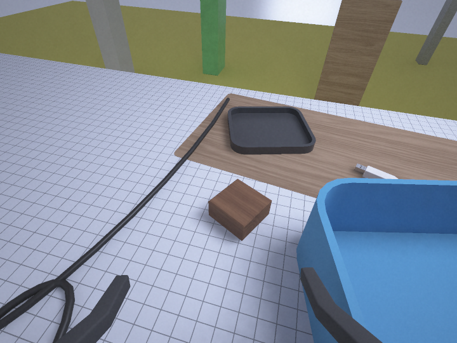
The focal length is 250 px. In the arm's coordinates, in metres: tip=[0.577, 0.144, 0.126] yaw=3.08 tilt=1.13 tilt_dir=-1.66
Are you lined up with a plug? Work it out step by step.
Plug: pixel (372, 173)
Where the gripper would land if lowered straight down: (215, 319)
Error right in the image ≈ 0.192 m
Error up in the image ≈ 0.155 m
Image right, in the arm's axes = (cos(yaw), sin(yaw)) = (cos(3.08), sin(3.08)) = (-0.998, 0.062)
Image up, in the arm's axes = (-sin(yaw), cos(yaw)) = (-0.062, -0.998)
Move = error right × image right + error up × image up = 0.192 × (-0.998, 0.062) + 0.155 × (-0.062, -0.998) = (-0.201, -0.143) m
Target = tip + move = (0.577, 0.144) + (-0.201, -0.143) = (0.376, 0.001) m
Distance to move = √((-0.201)² + (-0.143)²) = 0.247 m
Lined up (within 0.02 m)? 0.247 ≥ 0.02, so no
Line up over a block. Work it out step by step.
Block: pixel (239, 208)
Where the gripper would land if lowered straight down: (215, 319)
Error right in the image ≈ 0.023 m
Error up in the image ≈ 0.089 m
Image right, in the arm's axes = (cos(yaw), sin(yaw)) = (cos(3.08), sin(3.08)) = (-0.998, 0.062)
Image up, in the arm's axes = (-sin(yaw), cos(yaw)) = (-0.062, -0.998)
Move = error right × image right + error up × image up = 0.023 × (-0.998, 0.062) + 0.089 × (-0.062, -0.998) = (-0.028, -0.087) m
Target = tip + move = (0.577, 0.144) + (-0.028, -0.087) = (0.549, 0.057) m
Distance to move = √((-0.028)² + (-0.087)²) = 0.091 m
Lined up to begin with (within 0.02 m)? 0.091 ≥ 0.02, so no
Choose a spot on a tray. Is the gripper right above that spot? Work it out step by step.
Tray: pixel (269, 131)
Where the gripper would land if lowered straight down: (215, 319)
Error right in the image ≈ 0.079 m
Error up in the image ≈ 0.257 m
Image right, in the arm's axes = (cos(yaw), sin(yaw)) = (cos(3.08), sin(3.08)) = (-0.998, 0.062)
Image up, in the arm's axes = (-sin(yaw), cos(yaw)) = (-0.062, -0.998)
Move = error right × image right + error up × image up = 0.079 × (-0.998, 0.062) + 0.257 × (-0.062, -0.998) = (-0.095, -0.252) m
Target = tip + move = (0.577, 0.144) + (-0.095, -0.252) = (0.482, -0.108) m
Distance to move = √((-0.095)² + (-0.252)²) = 0.269 m
Lined up (within 0.02 m)? 0.269 ≥ 0.02, so no
